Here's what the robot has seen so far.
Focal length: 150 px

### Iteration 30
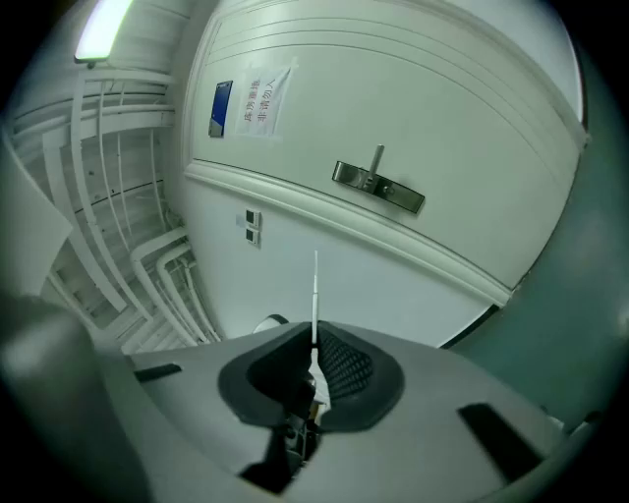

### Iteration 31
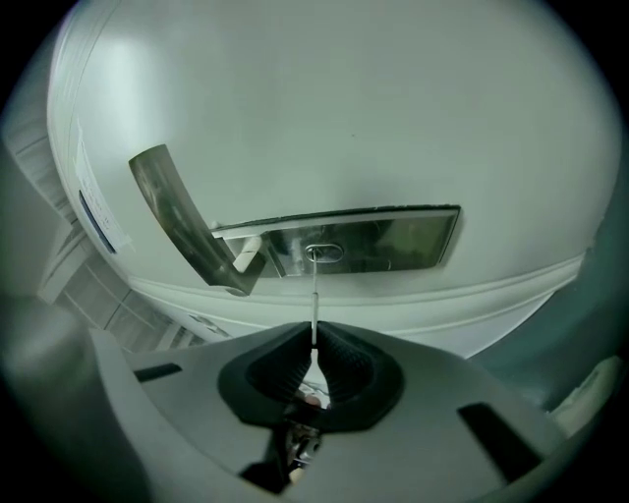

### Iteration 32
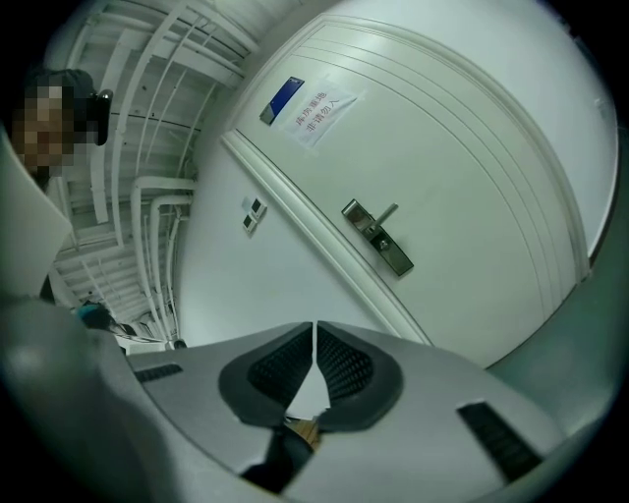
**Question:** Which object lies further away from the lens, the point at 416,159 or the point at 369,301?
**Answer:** I'd go with the point at 369,301.

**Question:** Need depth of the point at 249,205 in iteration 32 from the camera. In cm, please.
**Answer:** The point at 249,205 in iteration 32 sits about 73.0 centimetres away.

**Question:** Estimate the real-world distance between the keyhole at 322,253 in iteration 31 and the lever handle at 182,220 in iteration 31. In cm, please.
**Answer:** Roughly 11.4 centimetres.

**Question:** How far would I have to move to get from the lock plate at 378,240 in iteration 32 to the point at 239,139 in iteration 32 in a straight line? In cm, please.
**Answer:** Somewhere around 88.4 centimetres.

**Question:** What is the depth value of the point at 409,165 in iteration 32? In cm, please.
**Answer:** Looks like 41.1 centimetres.

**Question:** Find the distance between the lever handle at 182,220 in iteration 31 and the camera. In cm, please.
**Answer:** 7.2 centimetres from the camera.

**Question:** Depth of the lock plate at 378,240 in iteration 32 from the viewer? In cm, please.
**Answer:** Roughly 50.4 centimetres from the viewpoint.

